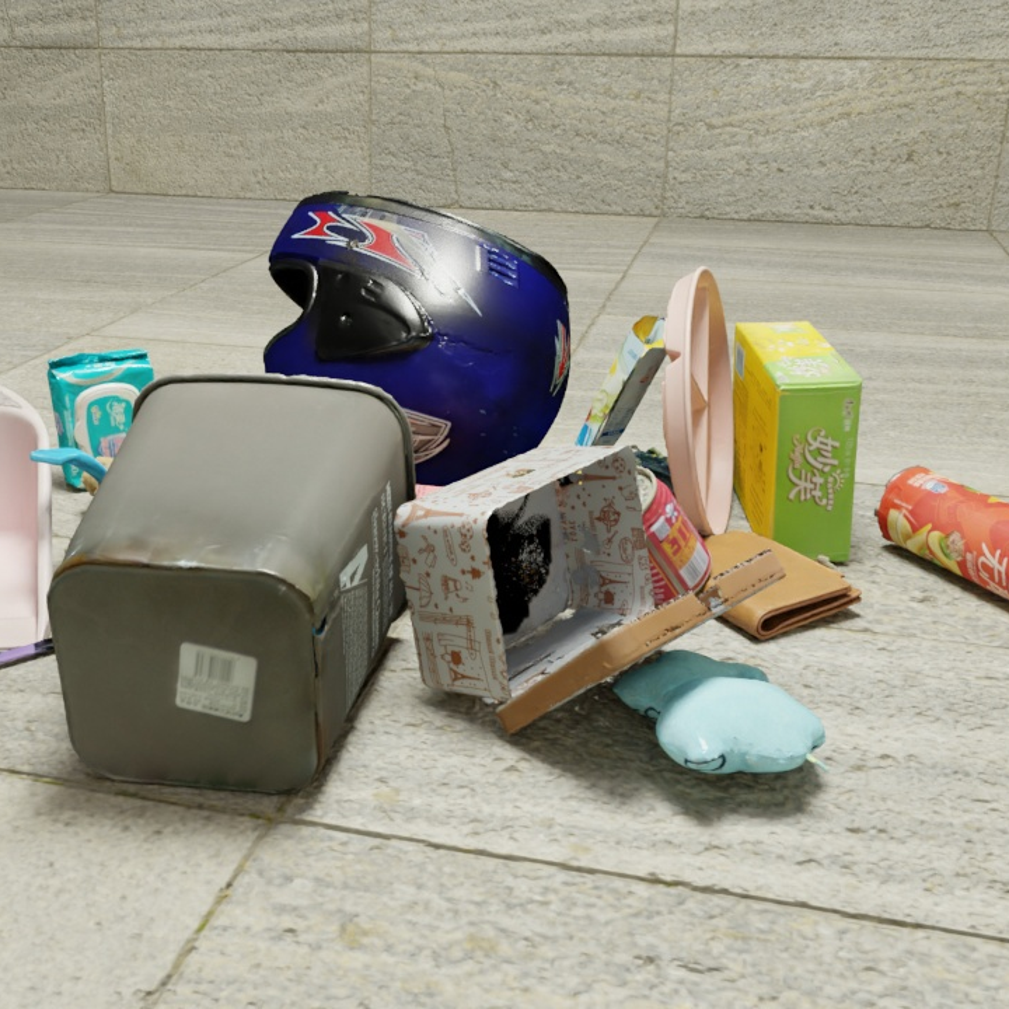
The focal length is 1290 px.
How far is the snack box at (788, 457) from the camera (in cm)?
111.6
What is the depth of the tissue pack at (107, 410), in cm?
120.2
